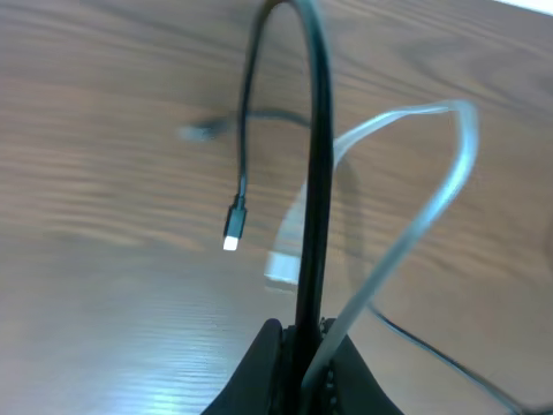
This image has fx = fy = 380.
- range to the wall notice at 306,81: not in this picture
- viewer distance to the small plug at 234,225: 373 millimetres
